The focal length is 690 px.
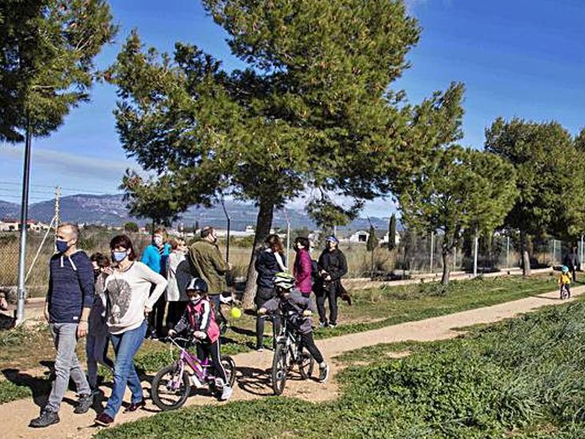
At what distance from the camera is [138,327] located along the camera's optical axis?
20.8 feet

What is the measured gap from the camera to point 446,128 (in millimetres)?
16282

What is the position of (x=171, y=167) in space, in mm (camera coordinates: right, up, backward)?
(-2236, 981, -13252)

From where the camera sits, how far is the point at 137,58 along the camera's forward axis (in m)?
12.9

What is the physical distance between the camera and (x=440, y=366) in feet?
24.6

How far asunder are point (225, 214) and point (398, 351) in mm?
8017

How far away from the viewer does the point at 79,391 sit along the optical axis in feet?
21.5

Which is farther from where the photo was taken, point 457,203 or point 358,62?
point 457,203

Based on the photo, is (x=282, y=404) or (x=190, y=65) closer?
(x=282, y=404)

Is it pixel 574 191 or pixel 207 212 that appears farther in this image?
pixel 574 191

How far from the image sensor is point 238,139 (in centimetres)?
1222

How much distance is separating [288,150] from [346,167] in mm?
2096

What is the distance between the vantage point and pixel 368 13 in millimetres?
14482

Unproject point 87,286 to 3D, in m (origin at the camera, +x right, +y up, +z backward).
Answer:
(-1.78, -0.59, -6.30)

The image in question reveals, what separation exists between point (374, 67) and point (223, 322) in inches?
278

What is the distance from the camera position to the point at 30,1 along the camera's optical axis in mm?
8705

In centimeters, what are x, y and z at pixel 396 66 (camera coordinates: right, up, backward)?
(231, 341, -1521)

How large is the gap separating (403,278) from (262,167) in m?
13.7

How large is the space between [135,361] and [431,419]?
4.12 m

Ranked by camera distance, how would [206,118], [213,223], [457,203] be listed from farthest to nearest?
1. [457,203]
2. [213,223]
3. [206,118]

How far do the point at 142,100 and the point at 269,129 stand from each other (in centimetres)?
235

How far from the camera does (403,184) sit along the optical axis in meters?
15.1

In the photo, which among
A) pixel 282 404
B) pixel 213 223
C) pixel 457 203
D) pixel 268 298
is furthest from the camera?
pixel 457 203
